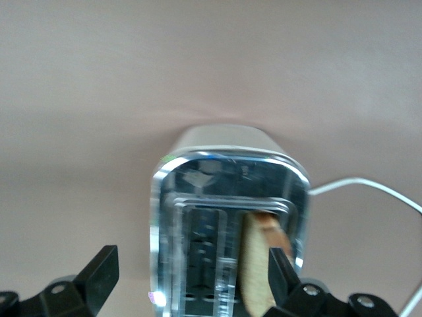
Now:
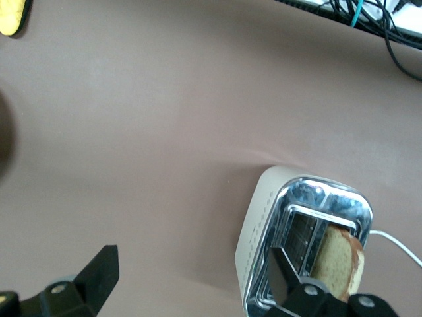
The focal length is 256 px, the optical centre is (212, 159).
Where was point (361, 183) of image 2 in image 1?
[321, 121]
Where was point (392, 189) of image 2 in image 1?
[366, 119]
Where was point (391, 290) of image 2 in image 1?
[380, 242]
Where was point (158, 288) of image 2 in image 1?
hidden
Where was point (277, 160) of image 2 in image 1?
[199, 116]
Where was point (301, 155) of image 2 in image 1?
[229, 102]
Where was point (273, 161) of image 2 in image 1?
[195, 119]
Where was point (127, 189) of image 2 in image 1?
[26, 197]
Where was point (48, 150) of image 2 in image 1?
out of view
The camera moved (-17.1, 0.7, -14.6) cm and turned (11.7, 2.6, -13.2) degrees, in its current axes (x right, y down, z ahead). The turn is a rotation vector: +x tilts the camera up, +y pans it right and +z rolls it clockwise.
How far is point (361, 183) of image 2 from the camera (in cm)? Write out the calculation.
Same point in image 1: (321, 121)
Lens distortion: small
With the camera's turn undone = (321, 121) rotated by (-11.7, -2.6, 13.2) degrees = (307, 197)
Parallax in x = 307 − 361 = -54 px
Pixels from centre = 307 − 212 = 95 px
Depth = (focal length × move right − pixels from centre × move ahead) ÷ parallax = (256 × (-17.1) − 95 × (-14.6)) ÷ (-54) = (-4377.6 − (-1387)) ÷ (-54) = -2990.6 ÷ (-54) = 55.4 cm
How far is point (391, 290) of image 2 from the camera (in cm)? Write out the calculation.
Same point in image 1: (380, 242)
Lens distortion: small
With the camera's turn undone = (380, 242) rotated by (-11.7, -2.6, 13.2) degrees = (350, 341)
Parallax in y = 341 − 290 = 51 px
Pixels from centre = 341 − 159 = 182 px
Depth = (focal length × move down − pixels from centre × move ahead) ÷ parallax = (256 × 0.7 − 182 × (-14.6)) ÷ 51 = (179.2 − (-2657.2)) ÷ 51 = 2836.4 ÷ 51 = 55.6 cm
